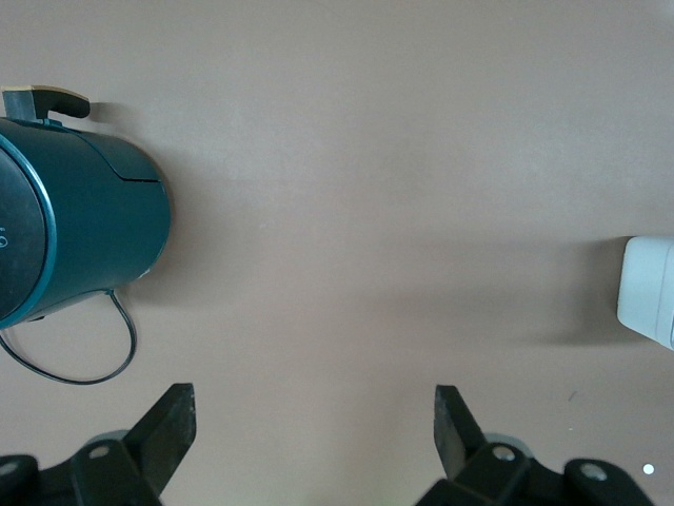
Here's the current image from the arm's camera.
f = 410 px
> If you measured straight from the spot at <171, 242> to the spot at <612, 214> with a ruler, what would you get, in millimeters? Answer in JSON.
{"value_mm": 672}
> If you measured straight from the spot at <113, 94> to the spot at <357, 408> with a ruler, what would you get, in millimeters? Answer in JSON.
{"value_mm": 604}
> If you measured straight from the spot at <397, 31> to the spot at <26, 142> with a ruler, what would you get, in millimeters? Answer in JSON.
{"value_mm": 473}
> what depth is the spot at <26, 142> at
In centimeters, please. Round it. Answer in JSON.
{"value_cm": 37}
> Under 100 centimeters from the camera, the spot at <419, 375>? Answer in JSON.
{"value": true}
